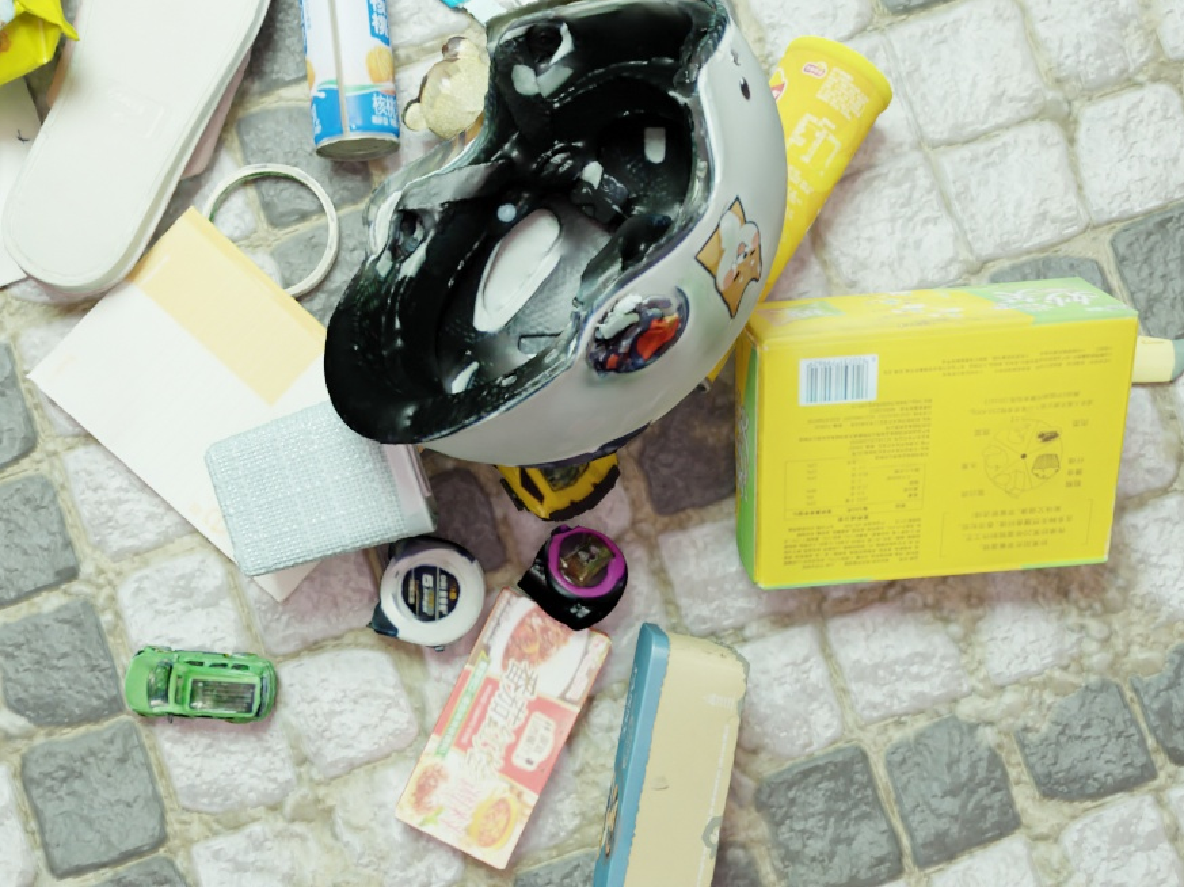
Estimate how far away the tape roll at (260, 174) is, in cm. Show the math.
Edge pixels: (224, 178), (328, 274)
Real span: about 8.8 cm
Span in the image = sqrt((328 - 224)^2 + (274 - 178)^2) = 142 px
Focal length: about 1240 px
Distance from the camera = focal length * real span / span in the image = 1240 * 8.8 / 142 = 76.8 cm
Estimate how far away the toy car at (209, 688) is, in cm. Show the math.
Edge pixels: (124, 679), (277, 689)
Real span: about 9.3 cm
Span in the image = sqrt((277 - 124)^2 + (689 - 679)^2) = 153 px
Distance from the camera = focal length * real span / span in the image = 1240 * 9.3 / 153 = 75.4 cm
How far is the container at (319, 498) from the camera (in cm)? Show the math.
Edge pixels: (220, 506), (418, 456)
Real span: about 11.8 cm
Span in the image = sqrt((418 - 220)^2 + (506 - 456)^2) = 204 px
Distance from the camera = focal length * real span / span in the image = 1240 * 11.8 / 204 = 71.7 cm
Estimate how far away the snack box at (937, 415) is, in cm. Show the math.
Edge pixels: (737, 433), (1124, 433)
Real span: about 22.4 cm
Span in the image = 1124 - 737 = 387 px
Distance from the camera = focal length * real span / span in the image = 1240 * 22.4 / 387 = 71.8 cm
